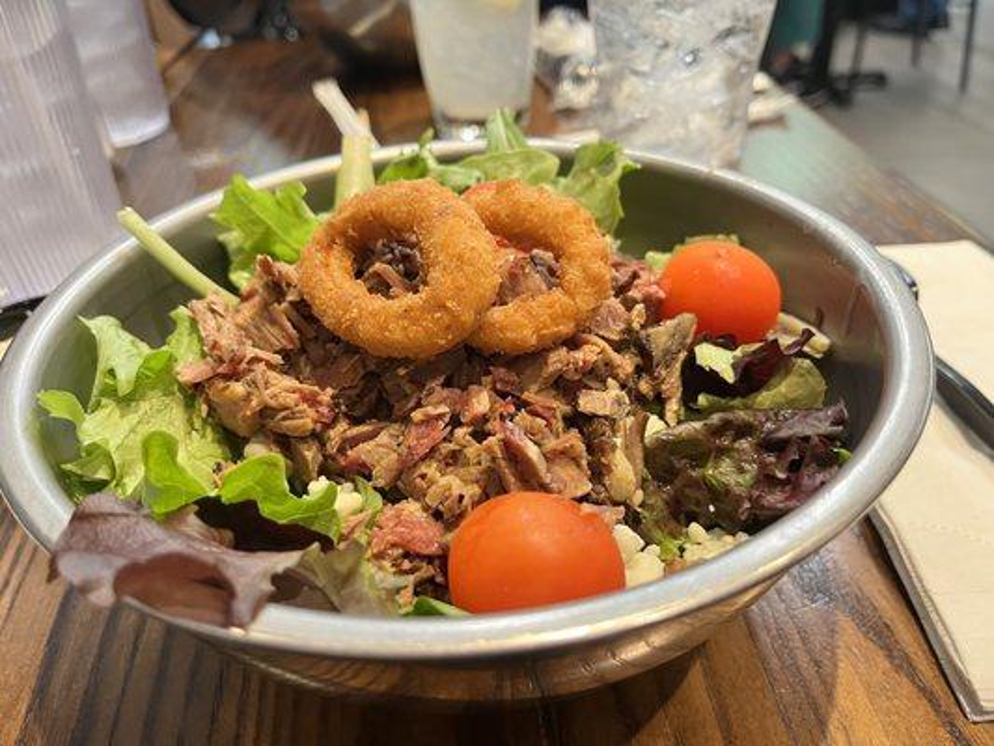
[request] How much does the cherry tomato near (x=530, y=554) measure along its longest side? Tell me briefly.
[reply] My estimate is 34 mm.
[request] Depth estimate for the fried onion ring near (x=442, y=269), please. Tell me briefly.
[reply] About 296 mm.
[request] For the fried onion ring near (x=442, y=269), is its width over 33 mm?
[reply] yes
